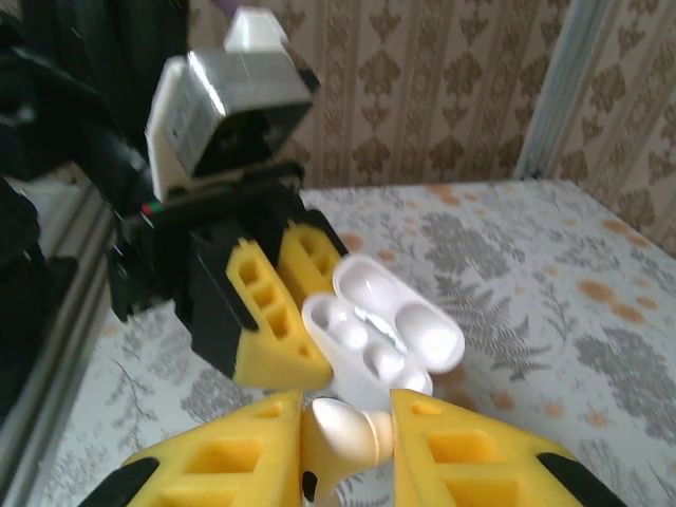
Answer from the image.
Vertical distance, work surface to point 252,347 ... 19 centimeters
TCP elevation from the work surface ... 23 centimeters
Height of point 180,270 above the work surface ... 20 centimeters
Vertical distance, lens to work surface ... 31 centimeters
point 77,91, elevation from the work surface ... 25 centimeters
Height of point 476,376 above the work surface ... 0 centimeters
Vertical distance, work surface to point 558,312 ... 0 centimeters
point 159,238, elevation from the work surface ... 22 centimeters
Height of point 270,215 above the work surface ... 21 centimeters
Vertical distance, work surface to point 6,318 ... 4 centimeters
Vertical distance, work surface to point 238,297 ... 21 centimeters
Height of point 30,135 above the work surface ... 23 centimeters
